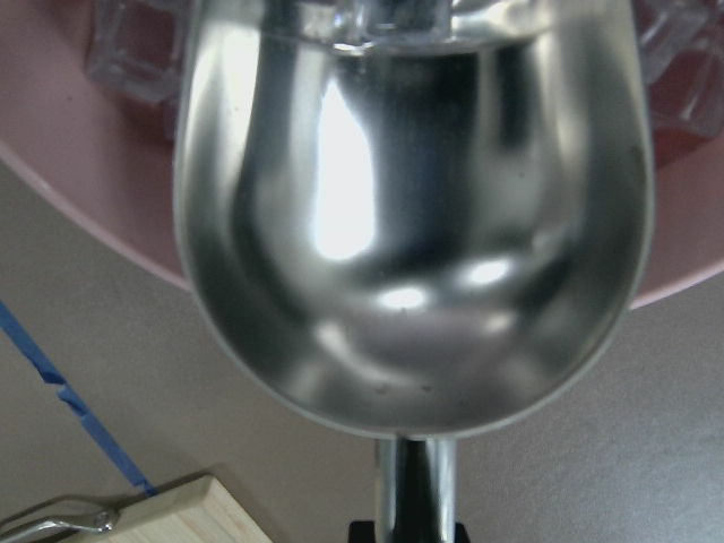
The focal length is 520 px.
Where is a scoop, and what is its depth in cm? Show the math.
Location: (415, 187)
Opposite edges: (186, 271), (640, 271)
Apparent size = 640 − 186 = 454 px
Actual size ≈ 9.8 cm
Depth = focal length × actual size / apparent size = 520 × 9.8 / 454 = 11.2 cm
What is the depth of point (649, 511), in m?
0.279
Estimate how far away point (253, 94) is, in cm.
11.2
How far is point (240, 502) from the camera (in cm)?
28.9
